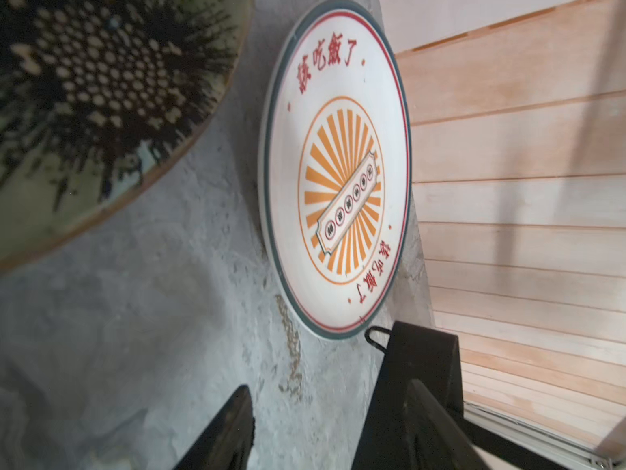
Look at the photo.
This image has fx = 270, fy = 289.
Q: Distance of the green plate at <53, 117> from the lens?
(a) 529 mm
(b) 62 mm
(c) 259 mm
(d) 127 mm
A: (b) 62 mm
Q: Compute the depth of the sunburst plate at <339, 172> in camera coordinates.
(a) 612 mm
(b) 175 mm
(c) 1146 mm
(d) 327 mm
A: (b) 175 mm
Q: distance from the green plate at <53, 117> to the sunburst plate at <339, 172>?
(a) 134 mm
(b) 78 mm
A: (a) 134 mm
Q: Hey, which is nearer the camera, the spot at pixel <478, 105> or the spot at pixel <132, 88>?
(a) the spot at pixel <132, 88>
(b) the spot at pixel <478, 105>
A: (a) the spot at pixel <132, 88>
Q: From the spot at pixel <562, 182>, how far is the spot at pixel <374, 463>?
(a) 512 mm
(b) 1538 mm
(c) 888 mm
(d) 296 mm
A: (d) 296 mm
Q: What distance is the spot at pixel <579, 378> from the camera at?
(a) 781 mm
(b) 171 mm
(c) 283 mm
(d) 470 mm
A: (d) 470 mm
